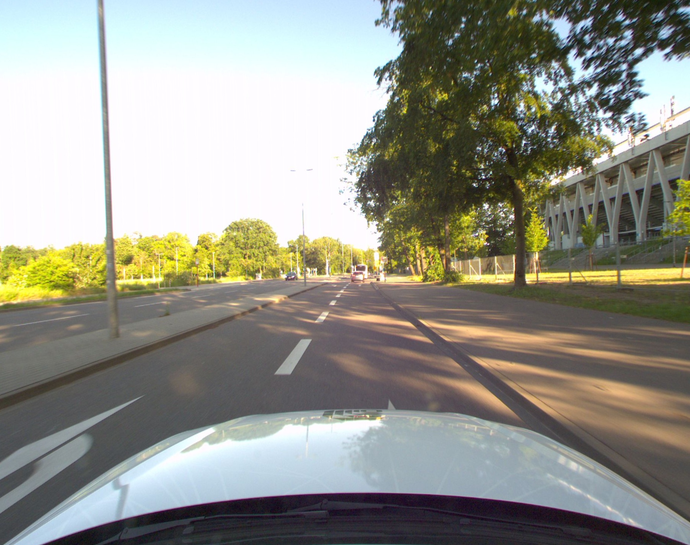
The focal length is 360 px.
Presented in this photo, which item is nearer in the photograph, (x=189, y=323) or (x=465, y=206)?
(x=189, y=323)

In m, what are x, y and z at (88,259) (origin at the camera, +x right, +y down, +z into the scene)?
(-23.73, -1.19, 33.99)

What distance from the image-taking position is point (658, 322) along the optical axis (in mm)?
7604

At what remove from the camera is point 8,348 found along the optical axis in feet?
25.7

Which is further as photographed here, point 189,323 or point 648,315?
point 189,323

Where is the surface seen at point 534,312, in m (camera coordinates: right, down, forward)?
(5.33, 1.11, 10.20)

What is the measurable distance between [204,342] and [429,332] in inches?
208

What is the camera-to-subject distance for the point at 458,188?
17229 millimetres

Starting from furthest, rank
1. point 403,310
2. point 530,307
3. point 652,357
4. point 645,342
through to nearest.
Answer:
1. point 403,310
2. point 530,307
3. point 645,342
4. point 652,357

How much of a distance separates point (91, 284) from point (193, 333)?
29720 mm

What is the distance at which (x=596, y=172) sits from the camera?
16343mm

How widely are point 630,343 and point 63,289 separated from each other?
33953mm

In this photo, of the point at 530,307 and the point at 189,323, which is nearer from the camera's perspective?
the point at 189,323

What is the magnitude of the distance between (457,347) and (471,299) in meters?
8.83

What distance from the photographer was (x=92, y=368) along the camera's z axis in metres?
5.72

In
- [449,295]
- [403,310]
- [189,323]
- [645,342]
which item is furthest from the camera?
[449,295]

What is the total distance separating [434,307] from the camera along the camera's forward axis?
13.3 metres

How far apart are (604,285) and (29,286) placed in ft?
124

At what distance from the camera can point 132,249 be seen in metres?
39.5

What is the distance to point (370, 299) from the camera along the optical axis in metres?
19.8

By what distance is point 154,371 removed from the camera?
5.78 metres

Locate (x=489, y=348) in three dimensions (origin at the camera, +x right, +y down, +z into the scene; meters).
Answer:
(2.58, 1.33, 6.49)

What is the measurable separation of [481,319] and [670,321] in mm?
3842
